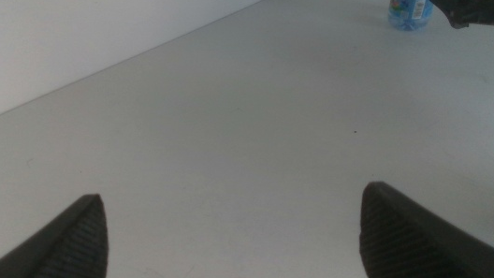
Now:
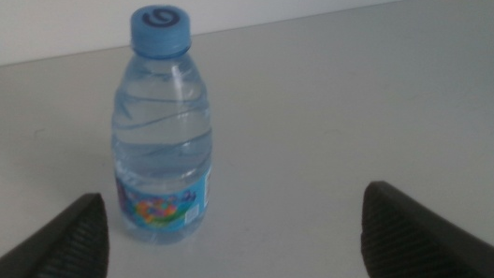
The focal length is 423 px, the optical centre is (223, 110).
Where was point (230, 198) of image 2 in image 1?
[172, 172]
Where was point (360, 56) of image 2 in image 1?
[256, 42]
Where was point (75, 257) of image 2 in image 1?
on the gripper
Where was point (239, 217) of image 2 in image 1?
[179, 182]
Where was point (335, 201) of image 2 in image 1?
[241, 156]
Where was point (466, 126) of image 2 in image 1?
[330, 80]
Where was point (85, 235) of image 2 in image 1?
on the gripper
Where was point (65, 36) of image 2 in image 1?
[29, 84]
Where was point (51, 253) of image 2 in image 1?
on the gripper
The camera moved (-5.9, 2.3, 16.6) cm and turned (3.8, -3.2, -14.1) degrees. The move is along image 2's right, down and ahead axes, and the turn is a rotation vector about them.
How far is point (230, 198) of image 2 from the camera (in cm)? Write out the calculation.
In image 1: (172, 172)
Lens distortion: small
Without the rotation = (172, 172) rotated by (-3.8, 3.2, 14.1) degrees = (178, 189)
Parallax in x = 178 - 230 = -52 px
Pixels from centre = 178 - 223 = -45 px
Depth = (focal length × move right - pixels from centre × move ahead) / parallax = (423 × (-5.9) - (-45) × 16.6) / (-52) = (-2495.7 - (-747)) / (-52) = -1748.7 / (-52) = 33.6 cm
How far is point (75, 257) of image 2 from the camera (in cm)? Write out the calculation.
In image 1: it moves with the camera, so can't triangulate
Depth by eye ≈ 9.6 cm
